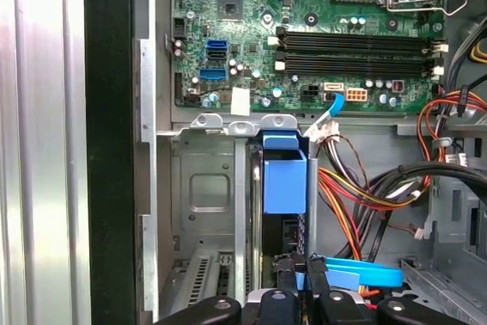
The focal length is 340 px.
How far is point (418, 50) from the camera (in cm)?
30.4
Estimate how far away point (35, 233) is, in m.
0.305
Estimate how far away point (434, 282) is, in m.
0.302
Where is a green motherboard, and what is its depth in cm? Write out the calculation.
Location: (276, 16)
Edge pixels: (173, 26), (442, 26)
Span in pixels = 442 - 173 = 269 px
Actual span ≈ 24.0 cm
Depth = focal length * actual span / span in pixels = 340 * 24.0 / 269 = 30.3 cm
